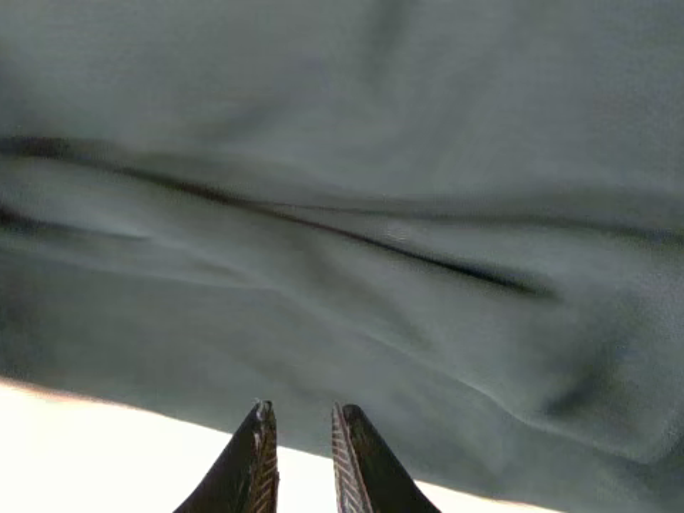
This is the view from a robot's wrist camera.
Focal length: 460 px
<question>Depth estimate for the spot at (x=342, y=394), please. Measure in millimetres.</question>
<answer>Roughly 198 mm from the viewpoint.</answer>
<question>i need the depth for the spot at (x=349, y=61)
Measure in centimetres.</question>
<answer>17.5 cm or so.</answer>
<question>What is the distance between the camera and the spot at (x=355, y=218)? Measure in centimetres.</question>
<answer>18.4 cm from the camera.</answer>
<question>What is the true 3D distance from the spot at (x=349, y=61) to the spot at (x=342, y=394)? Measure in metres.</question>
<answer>Roughly 0.134 m in a straight line.</answer>
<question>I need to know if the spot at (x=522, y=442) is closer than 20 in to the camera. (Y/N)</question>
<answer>Y.</answer>
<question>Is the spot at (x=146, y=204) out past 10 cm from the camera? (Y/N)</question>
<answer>Y.</answer>
